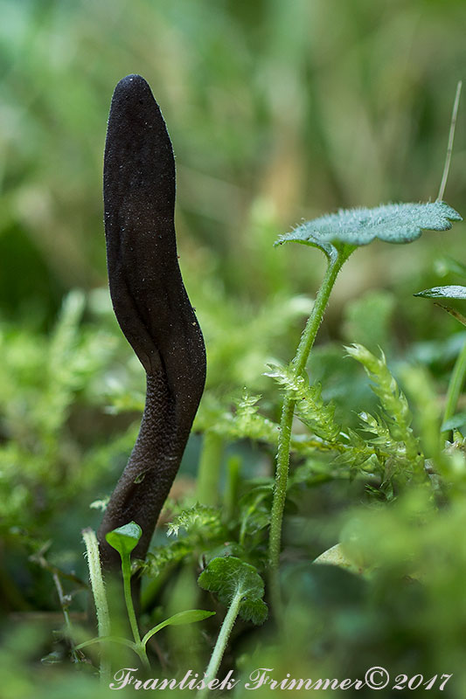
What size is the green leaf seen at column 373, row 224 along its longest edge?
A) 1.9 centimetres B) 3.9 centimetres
A
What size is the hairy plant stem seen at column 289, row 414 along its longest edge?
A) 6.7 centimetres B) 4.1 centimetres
B
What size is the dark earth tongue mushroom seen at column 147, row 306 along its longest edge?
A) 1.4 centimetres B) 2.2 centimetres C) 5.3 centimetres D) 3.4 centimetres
C
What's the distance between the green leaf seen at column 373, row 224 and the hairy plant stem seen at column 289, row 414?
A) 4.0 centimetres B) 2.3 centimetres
B
